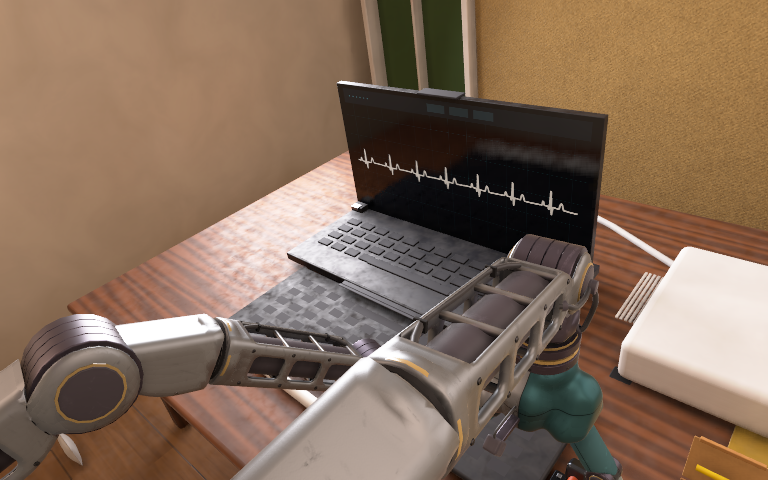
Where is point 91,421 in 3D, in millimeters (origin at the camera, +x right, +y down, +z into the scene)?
(-321, 199, 571)

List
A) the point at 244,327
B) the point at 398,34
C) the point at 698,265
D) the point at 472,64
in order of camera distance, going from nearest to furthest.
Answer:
the point at 244,327 → the point at 698,265 → the point at 472,64 → the point at 398,34

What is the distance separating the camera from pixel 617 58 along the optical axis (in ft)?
7.905

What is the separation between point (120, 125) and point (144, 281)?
895 mm

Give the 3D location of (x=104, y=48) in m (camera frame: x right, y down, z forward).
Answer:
(-1.263, -0.865, 2.349)

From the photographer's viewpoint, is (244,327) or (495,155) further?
(495,155)

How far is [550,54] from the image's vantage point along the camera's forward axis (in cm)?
260.9

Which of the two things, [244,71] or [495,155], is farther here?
[244,71]

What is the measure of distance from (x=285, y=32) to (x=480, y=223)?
6.296 feet

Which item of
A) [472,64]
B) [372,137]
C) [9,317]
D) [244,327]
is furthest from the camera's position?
[472,64]

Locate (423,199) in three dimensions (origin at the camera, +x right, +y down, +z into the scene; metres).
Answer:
(0.148, -0.151, 1.942)

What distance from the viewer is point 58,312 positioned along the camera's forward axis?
2514mm

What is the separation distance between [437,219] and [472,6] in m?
1.438

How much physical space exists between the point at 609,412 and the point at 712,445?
0.947 feet

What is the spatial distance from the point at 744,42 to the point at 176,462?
9.498 ft

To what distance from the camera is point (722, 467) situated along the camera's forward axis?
1.014 meters

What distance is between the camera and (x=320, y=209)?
2.365 metres

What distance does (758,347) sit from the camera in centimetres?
123.0

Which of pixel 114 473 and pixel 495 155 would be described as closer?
pixel 495 155

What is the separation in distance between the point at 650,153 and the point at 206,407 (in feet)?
7.425

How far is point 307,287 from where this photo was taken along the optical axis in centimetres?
183.3

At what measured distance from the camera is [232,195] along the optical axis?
10.088ft

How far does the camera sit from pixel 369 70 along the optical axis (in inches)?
143.33
